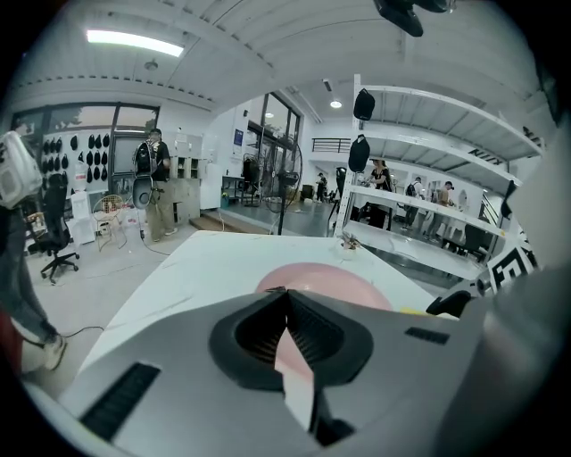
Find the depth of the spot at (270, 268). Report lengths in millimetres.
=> Maybe 335 millimetres.
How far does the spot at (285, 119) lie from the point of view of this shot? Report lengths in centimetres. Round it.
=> Roughly 508 centimetres.
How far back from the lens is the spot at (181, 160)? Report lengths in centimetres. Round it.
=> Looks like 209 centimetres.
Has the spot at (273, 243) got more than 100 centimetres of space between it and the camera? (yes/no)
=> No.
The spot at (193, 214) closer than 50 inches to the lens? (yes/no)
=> No.
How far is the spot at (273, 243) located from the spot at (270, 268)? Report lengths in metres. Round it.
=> They're about 0.15 metres apart.
